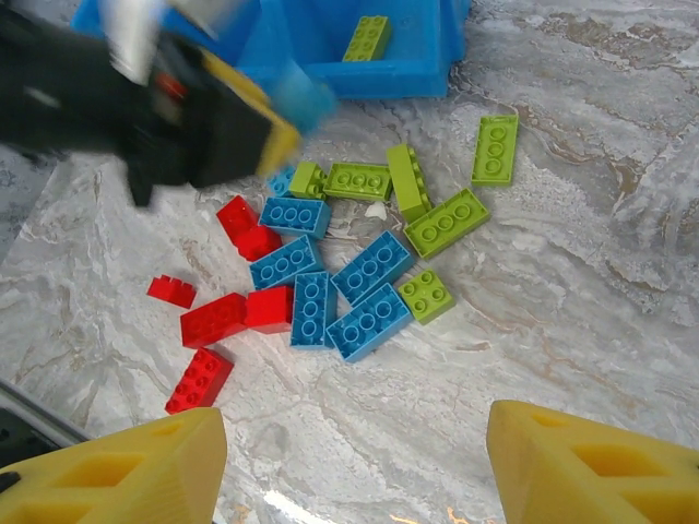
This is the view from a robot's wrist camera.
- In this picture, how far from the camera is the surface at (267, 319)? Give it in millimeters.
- 359 millimeters from the camera.
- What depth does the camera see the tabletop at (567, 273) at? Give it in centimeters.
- Roughly 31.2 centimeters.
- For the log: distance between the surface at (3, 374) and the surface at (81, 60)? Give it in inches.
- It comes to 19.5 inches.
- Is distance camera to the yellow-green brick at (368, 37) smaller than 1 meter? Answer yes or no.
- yes
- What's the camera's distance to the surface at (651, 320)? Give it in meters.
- I'd say 0.282 meters.
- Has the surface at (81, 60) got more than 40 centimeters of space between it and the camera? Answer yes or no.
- no
